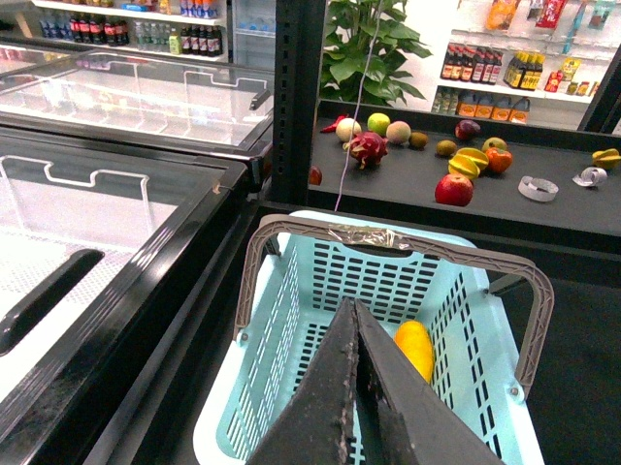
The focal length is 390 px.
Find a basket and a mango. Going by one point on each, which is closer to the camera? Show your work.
Basket: pixel (211, 405), depth ≈ 34.3 cm
Mango: pixel (416, 350), depth ≈ 57.6 cm
Compare the depths: 34.3 < 57.6
Closer: basket
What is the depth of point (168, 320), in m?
0.555
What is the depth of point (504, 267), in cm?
35.6
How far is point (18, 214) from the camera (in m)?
0.896
